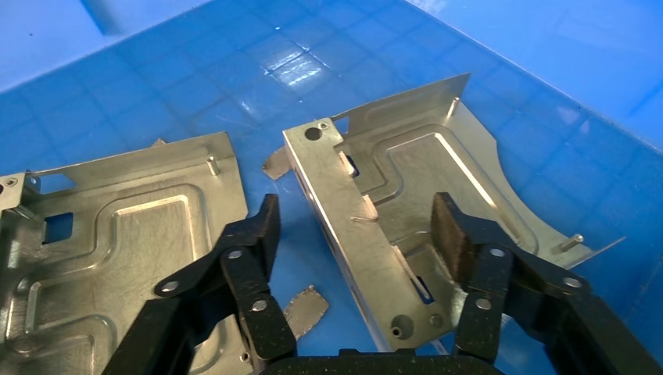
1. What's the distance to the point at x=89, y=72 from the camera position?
About 23.8 centimeters from the camera.
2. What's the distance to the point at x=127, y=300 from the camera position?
About 16.0 centimeters from the camera.
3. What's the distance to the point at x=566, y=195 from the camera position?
About 19.4 centimeters from the camera.
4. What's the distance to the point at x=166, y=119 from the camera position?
About 21.7 centimeters from the camera.
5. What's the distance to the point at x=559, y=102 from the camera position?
About 22.9 centimeters from the camera.
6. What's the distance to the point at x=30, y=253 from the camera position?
About 16.6 centimeters from the camera.
